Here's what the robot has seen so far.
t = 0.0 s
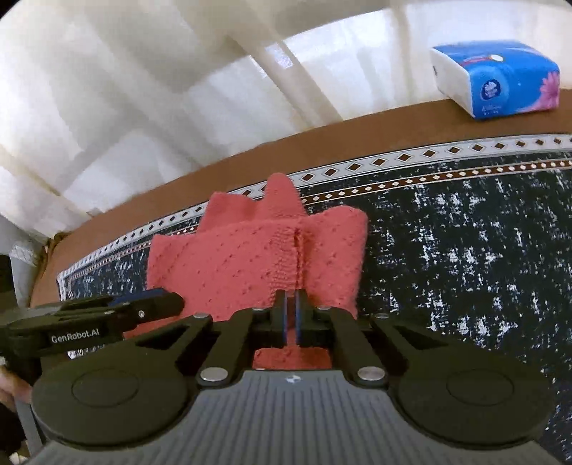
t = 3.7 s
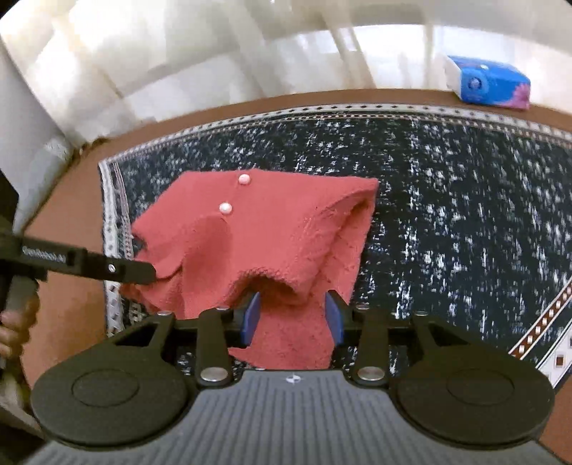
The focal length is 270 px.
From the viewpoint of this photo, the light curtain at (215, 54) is 43.2 cm away.
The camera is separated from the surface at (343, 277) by 18.3 cm.
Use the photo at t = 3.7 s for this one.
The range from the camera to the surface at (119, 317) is 22.7 cm.
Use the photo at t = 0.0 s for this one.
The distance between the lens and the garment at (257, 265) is 16.2 cm.
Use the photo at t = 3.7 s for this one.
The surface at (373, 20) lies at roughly 31.8 cm from the camera.
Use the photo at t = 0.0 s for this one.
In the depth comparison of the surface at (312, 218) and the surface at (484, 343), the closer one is the surface at (484, 343).
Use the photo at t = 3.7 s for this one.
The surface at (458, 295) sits 15.5 cm from the camera.
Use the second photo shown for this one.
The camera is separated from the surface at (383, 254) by 19.4 cm.
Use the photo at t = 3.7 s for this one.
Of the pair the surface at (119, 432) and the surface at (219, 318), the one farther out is the surface at (219, 318).
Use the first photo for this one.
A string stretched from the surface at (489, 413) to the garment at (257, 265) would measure 14.4 cm.
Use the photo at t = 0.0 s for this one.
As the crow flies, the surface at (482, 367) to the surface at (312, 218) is 14.2 cm.
